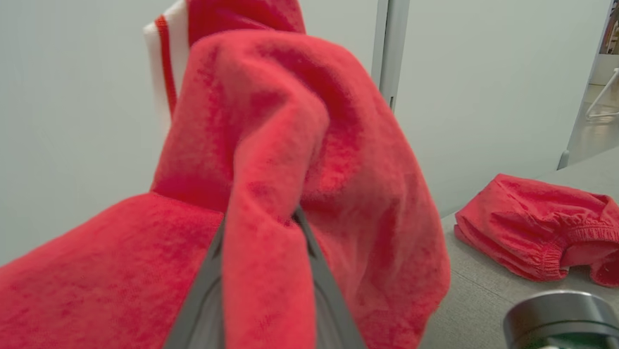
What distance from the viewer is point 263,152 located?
80 millimetres

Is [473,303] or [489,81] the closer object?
[473,303]

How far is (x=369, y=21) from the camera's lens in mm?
688

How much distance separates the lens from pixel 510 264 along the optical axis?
460 millimetres

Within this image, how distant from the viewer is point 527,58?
1.036 m

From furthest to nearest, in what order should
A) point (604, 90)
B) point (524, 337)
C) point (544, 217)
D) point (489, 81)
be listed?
point (604, 90)
point (489, 81)
point (544, 217)
point (524, 337)

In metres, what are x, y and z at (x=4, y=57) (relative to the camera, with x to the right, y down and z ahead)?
(-0.365, -0.144, 0.358)

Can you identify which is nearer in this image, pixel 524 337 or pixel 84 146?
pixel 524 337

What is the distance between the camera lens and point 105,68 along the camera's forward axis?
43.3cm

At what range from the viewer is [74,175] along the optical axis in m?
0.449

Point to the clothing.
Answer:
(282, 156)

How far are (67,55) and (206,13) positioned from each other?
16.75 inches

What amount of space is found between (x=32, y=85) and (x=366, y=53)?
57.8 cm

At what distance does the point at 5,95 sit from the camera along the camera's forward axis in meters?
0.370

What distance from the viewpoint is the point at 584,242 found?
42.0cm

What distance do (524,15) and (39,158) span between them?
1133mm

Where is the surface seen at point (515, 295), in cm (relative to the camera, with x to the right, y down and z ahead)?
(24.7, 14.7, 44.5)

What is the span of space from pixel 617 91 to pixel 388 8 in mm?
3557

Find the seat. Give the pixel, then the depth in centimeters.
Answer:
(479, 340), 44.6 centimeters
